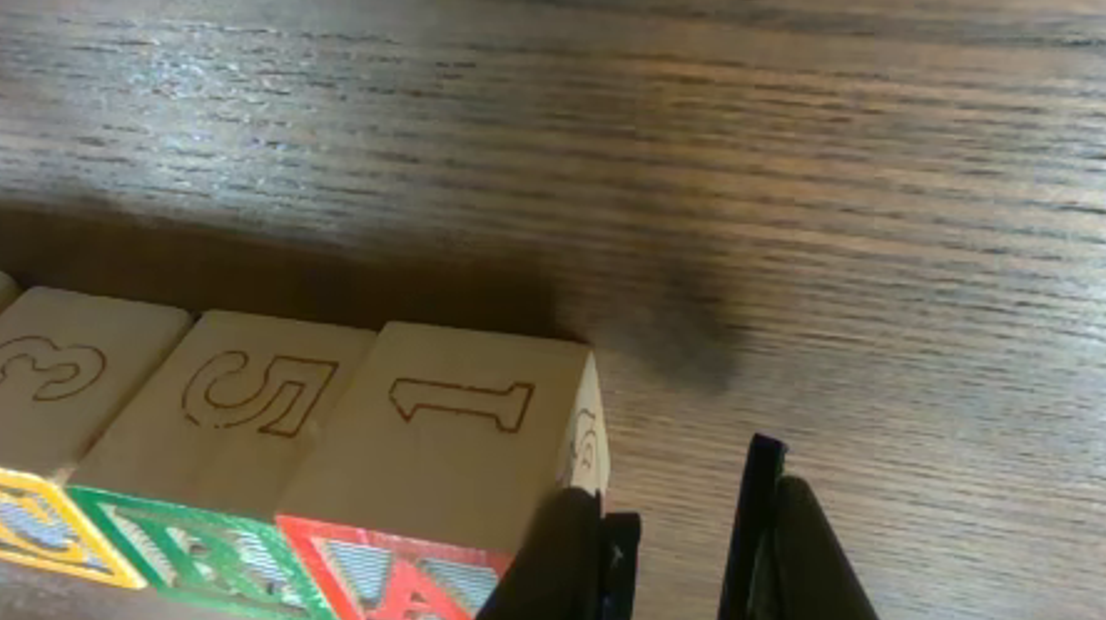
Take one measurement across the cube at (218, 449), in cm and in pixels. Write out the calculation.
Real size ≈ 4.0 cm
Endpoints: (199, 603), (235, 314)
Size in the image = √((235 − 199)² + (603 − 314)²) = 291 px
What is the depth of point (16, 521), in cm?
10.9
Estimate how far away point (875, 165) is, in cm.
8.0
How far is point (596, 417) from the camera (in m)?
0.111
